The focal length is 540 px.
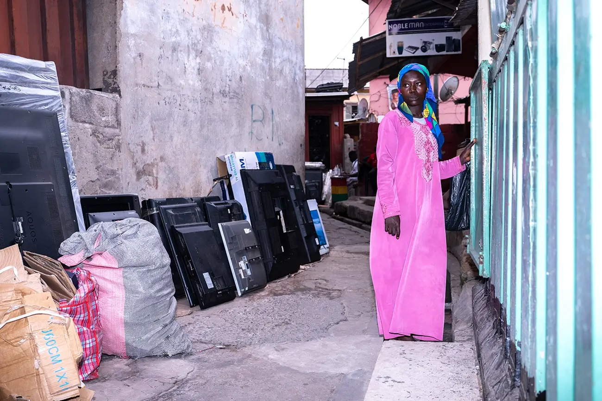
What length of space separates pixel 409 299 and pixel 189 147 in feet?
10.7

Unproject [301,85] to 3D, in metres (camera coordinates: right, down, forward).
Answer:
(0.00, -1.74, 8.24)

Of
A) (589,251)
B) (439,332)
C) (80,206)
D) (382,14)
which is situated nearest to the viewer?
(589,251)

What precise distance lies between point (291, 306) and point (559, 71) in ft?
11.4

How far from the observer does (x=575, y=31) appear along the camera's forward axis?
39.1 inches

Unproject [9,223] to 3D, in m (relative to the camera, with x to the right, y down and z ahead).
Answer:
(-1.69, 0.13, 3.14)

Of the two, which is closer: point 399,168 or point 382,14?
point 399,168

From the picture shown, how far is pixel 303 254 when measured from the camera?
239 inches

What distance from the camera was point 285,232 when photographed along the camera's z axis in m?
5.82

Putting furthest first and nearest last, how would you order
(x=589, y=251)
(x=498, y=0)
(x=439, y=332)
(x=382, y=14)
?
(x=382, y=14) > (x=439, y=332) > (x=498, y=0) > (x=589, y=251)

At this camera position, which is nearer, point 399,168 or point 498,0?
point 498,0

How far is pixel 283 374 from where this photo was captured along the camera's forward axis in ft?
9.32

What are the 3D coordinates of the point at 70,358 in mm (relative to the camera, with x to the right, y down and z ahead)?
(-985, 675, 2322)

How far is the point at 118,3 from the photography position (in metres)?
4.62

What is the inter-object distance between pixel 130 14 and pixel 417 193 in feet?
10.2

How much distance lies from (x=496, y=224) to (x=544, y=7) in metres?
1.21

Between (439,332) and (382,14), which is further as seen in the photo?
(382,14)

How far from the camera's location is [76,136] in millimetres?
4188

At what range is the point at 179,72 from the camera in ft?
17.6

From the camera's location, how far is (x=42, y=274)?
2.86 metres

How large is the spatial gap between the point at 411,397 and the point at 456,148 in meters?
13.9

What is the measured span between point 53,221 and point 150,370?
121cm

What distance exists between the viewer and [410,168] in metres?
3.17
